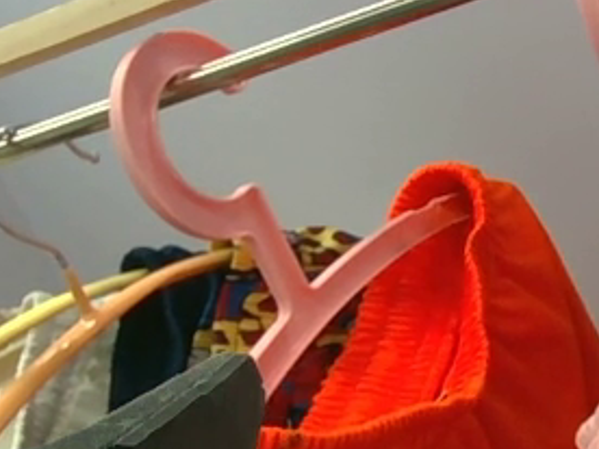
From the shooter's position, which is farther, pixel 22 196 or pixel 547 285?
pixel 22 196

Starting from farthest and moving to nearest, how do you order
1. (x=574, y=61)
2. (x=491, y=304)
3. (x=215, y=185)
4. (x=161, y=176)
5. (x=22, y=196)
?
(x=22, y=196) → (x=215, y=185) → (x=574, y=61) → (x=491, y=304) → (x=161, y=176)

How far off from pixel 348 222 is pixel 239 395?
714mm

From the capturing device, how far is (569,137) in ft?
2.333

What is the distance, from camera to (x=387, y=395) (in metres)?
0.438

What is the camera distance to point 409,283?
478 mm

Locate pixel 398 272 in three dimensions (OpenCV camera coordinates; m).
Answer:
(0.050, 0.024, 0.477)

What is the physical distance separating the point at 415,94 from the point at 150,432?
0.672 m

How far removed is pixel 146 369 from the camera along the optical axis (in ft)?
1.570

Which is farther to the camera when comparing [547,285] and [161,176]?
[547,285]

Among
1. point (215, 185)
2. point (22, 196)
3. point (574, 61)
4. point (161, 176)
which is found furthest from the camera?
point (22, 196)

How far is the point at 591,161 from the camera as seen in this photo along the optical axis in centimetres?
71.0

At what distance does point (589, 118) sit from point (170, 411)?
2.058 feet

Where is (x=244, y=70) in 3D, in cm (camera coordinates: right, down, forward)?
(-1.7, -5.3, 34.8)

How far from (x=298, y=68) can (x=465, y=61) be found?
0.489 ft

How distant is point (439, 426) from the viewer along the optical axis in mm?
383

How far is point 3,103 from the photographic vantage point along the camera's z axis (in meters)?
1.004

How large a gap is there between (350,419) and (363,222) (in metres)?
0.429

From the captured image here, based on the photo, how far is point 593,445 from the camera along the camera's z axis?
242mm

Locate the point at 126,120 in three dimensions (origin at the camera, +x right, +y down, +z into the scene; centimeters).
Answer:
(-5.4, -3.4, 33.9)

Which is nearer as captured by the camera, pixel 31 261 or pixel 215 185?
pixel 215 185

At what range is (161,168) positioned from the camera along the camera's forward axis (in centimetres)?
34.4

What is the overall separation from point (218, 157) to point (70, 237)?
0.769ft
